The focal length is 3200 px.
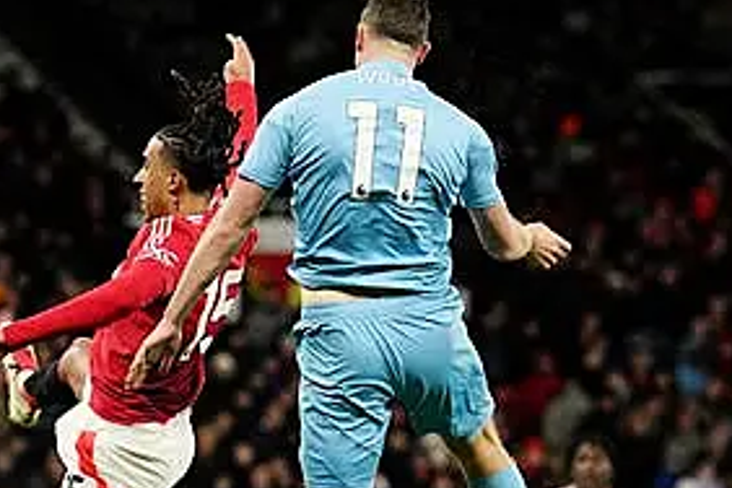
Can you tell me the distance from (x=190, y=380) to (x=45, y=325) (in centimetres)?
120

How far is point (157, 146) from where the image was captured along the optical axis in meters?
13.1

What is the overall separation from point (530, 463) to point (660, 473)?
77.5 inches

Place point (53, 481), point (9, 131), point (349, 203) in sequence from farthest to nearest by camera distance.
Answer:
point (9, 131) → point (53, 481) → point (349, 203)

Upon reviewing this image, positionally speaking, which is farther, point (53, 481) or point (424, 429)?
point (53, 481)

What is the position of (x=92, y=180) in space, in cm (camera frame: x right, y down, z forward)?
(-308, -72, 3592)

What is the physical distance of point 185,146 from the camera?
13.1 metres

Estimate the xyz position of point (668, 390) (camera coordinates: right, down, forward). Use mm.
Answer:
(3328, 1617, 35405)

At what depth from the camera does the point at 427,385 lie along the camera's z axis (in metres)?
12.1

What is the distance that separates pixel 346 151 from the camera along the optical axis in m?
11.9

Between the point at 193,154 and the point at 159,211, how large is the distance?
272 millimetres

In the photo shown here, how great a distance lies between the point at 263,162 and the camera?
11891mm

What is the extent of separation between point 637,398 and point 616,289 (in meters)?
2.74

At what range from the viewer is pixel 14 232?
34.1 m

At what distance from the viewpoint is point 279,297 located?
35591mm

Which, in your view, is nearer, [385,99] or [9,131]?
[385,99]

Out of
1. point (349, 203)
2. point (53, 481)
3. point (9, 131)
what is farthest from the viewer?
point (9, 131)

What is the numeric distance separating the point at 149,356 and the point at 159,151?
128cm

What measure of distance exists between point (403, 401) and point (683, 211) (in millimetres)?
28931

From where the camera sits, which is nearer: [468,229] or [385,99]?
[385,99]

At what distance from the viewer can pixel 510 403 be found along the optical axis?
34599mm

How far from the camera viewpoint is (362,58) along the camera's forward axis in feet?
40.2

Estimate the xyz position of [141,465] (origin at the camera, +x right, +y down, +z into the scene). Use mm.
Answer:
(-920, 910, 13087)
